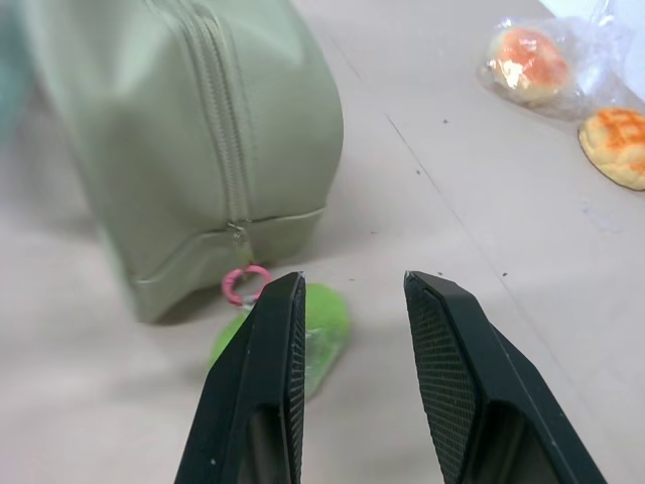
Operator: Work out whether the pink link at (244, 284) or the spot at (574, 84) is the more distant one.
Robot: spot at (574, 84)
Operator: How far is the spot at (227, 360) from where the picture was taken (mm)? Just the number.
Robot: 69
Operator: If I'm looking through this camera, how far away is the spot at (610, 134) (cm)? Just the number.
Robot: 39.2
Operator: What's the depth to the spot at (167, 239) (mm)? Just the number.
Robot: 164
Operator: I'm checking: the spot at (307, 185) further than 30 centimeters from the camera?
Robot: nope
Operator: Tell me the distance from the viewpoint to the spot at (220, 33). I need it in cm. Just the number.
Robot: 13.2
